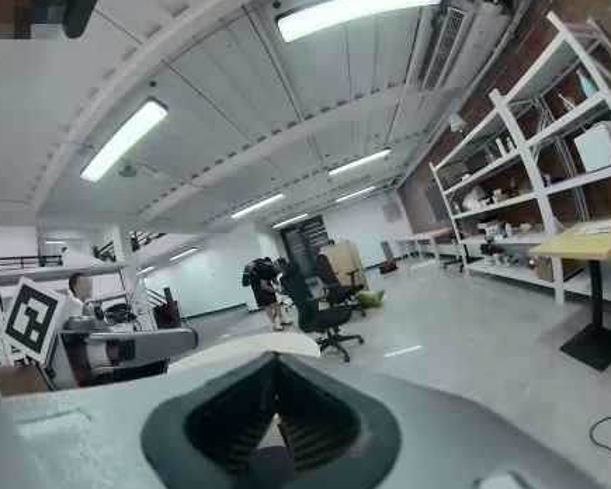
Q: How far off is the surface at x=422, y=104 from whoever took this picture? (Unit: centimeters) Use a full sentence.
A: Along the camera's viewing axis, the surface at x=422, y=104 is 295.4 cm out.
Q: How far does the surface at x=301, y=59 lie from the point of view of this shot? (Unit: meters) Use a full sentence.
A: The distance between the lens and the surface at x=301, y=59 is 1.639 m.
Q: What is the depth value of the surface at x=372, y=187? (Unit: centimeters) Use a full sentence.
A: From the viewpoint of this photo, the surface at x=372, y=187 is 484.8 cm away.
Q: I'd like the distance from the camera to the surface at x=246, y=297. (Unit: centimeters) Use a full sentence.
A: The distance between the lens and the surface at x=246, y=297 is 464.1 cm.
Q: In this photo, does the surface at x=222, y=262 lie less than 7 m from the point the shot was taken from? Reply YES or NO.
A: YES.
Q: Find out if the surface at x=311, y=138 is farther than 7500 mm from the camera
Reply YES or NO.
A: NO.
